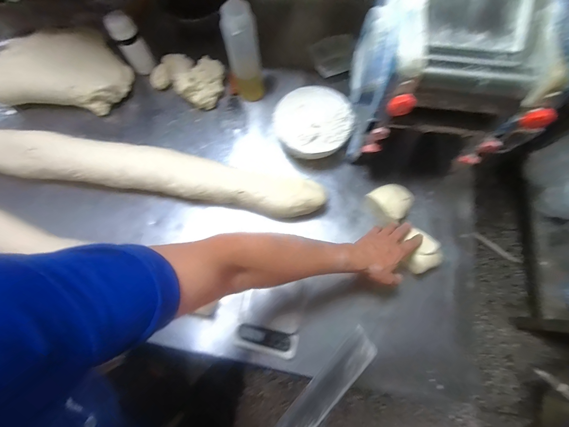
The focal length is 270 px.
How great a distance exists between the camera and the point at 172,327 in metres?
0.58

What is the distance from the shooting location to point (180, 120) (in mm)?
765

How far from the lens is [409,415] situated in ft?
4.15

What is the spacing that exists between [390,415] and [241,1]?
1660 mm

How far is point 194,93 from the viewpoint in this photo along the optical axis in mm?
751

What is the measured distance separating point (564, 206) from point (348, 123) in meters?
1.22

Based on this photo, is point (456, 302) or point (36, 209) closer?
point (456, 302)

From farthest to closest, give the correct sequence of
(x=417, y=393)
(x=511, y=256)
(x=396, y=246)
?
(x=511, y=256) > (x=417, y=393) > (x=396, y=246)

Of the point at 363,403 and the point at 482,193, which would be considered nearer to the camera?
the point at 363,403

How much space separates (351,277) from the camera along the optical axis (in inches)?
24.70

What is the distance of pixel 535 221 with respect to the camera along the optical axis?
131.3cm

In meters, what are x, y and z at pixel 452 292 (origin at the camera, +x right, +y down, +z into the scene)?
(0.383, 0.180, 0.617)

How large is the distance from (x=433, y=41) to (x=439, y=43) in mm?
11

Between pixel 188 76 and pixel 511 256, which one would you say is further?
pixel 511 256

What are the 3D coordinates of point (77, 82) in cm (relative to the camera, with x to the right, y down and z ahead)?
(-57.8, -36.6, 75.5)

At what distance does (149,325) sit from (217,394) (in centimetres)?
84.3

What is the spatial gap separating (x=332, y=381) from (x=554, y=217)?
148.3cm

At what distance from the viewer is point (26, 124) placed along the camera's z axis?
30.47 inches

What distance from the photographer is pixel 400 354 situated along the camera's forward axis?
0.60 m

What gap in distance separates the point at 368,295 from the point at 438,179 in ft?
1.15

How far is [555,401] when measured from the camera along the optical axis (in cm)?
113.4

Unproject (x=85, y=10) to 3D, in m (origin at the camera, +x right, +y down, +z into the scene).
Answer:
(-0.653, -0.668, 0.888)

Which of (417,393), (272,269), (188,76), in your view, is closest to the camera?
(272,269)
